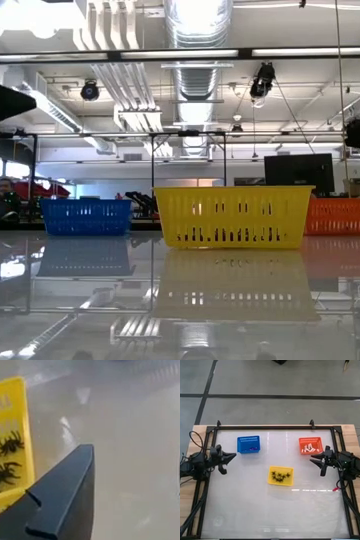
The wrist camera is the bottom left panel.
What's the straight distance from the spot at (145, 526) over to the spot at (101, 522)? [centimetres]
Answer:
2.9
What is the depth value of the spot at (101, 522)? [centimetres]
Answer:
25.5
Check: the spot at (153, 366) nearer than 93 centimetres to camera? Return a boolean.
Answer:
true
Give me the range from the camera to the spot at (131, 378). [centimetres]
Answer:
41.8
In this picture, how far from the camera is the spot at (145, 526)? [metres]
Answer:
0.245
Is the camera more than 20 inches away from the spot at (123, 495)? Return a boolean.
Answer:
false
